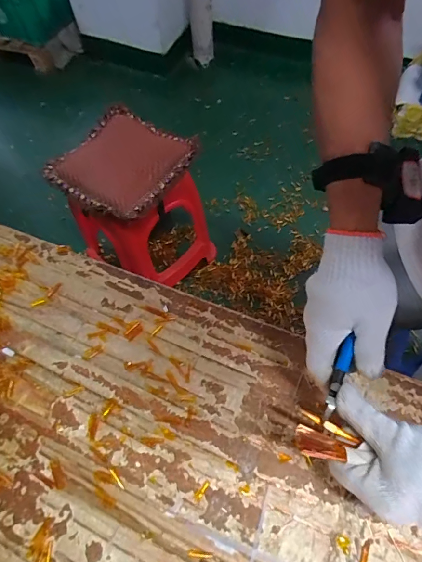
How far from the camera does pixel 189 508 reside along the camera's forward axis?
37.0 cm

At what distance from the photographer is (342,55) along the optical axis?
1.040 ft

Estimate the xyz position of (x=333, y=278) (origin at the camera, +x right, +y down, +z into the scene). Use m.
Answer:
(0.108, -0.002, 0.319)

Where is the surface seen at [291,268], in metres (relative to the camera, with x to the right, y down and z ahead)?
(0.302, -0.046, 1.361)

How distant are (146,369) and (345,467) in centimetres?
24.1

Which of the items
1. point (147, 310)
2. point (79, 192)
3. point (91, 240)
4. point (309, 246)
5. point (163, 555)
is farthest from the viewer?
point (309, 246)

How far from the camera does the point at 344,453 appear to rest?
1.018ft

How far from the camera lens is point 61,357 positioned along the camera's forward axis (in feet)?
1.501

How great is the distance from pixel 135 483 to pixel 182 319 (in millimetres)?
192

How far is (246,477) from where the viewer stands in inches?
15.02

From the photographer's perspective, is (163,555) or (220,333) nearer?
(163,555)

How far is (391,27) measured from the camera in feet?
1.020

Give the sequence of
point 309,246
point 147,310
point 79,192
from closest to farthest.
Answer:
1. point 147,310
2. point 79,192
3. point 309,246

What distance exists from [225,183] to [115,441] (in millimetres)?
1345

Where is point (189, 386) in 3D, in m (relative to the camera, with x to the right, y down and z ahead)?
(-0.026, 0.125, 0.430)

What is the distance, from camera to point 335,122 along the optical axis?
1.095 ft

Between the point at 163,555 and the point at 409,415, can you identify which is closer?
the point at 163,555

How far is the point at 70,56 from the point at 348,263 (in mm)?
2500

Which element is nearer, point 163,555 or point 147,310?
point 163,555

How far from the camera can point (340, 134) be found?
0.336 metres

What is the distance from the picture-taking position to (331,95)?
1.078 feet

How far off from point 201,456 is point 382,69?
1.375 feet

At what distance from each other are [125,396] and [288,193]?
1343 mm
